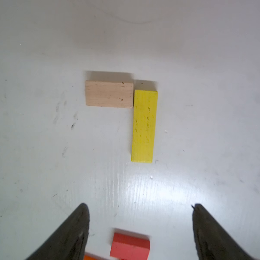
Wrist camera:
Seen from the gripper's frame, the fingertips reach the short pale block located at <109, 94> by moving 0.04 m to the left, 0.04 m up and 0.11 m forward.
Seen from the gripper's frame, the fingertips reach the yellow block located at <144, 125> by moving 0.00 m to the right, 0.01 m up and 0.11 m forward.
